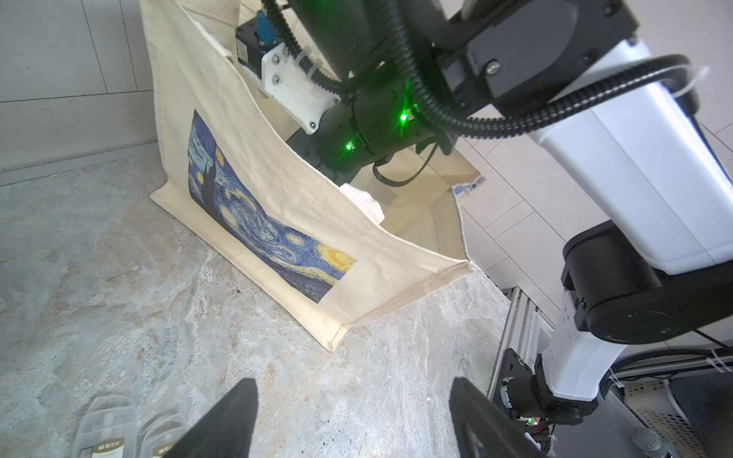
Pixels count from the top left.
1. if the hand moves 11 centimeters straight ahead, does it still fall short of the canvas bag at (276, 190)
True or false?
True
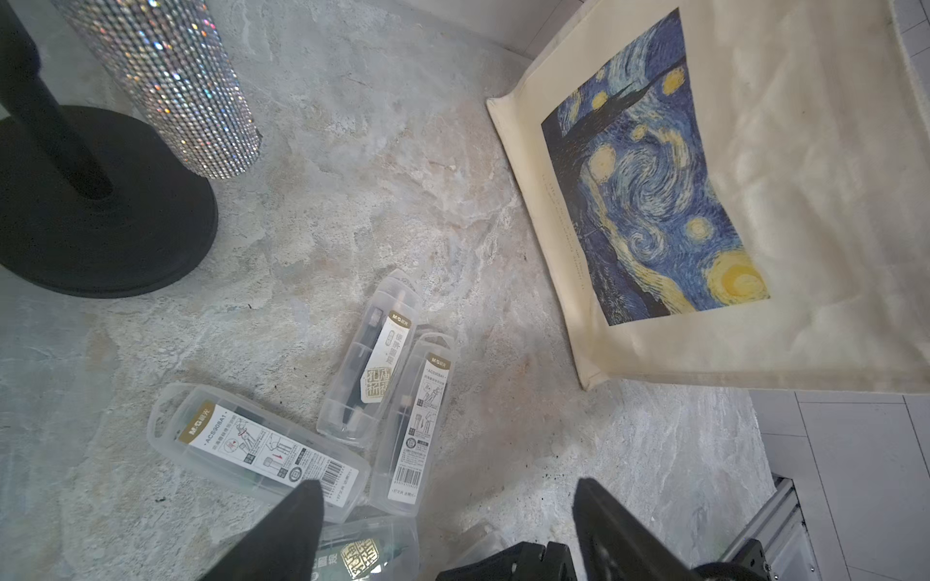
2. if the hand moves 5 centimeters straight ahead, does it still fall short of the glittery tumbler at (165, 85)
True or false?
True
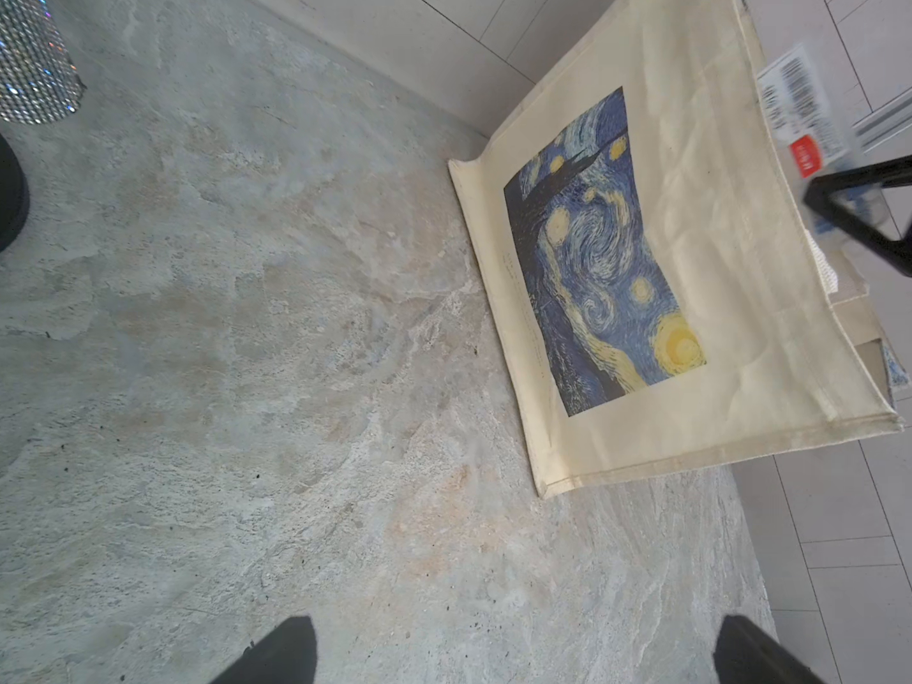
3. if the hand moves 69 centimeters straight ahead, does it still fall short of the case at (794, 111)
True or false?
False
